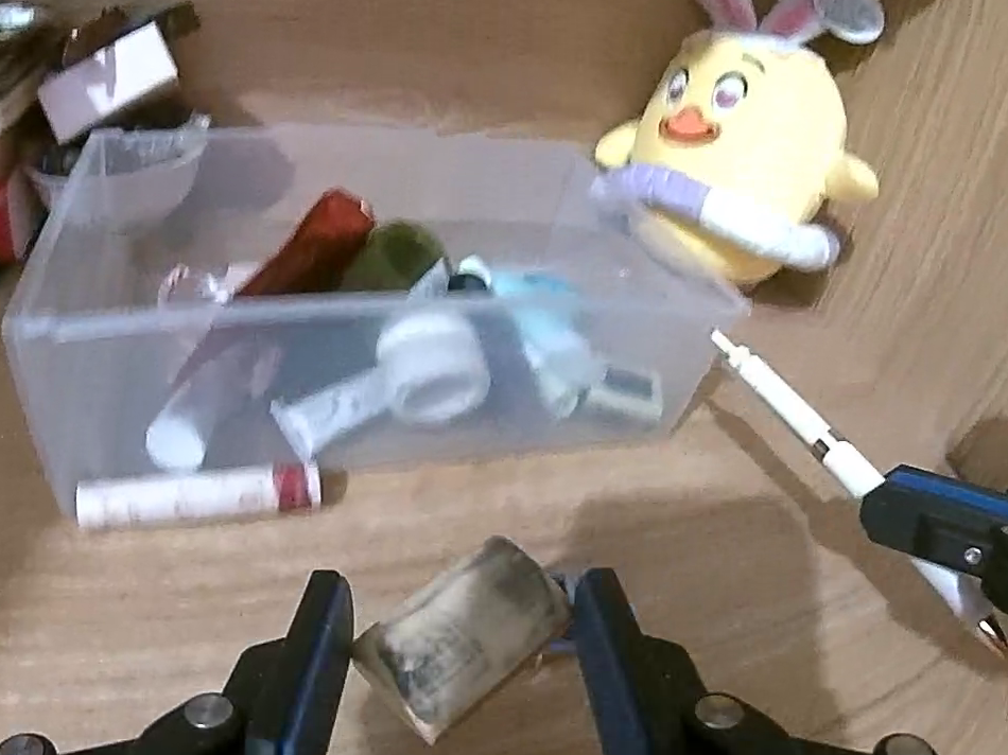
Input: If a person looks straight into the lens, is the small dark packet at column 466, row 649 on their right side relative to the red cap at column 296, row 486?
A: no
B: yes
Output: A
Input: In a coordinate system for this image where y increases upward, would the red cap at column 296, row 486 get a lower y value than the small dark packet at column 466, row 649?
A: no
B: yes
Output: A
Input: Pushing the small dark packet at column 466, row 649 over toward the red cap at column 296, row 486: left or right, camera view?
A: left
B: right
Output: A
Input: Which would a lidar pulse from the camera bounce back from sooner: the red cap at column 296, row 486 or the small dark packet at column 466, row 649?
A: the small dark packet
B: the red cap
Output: A
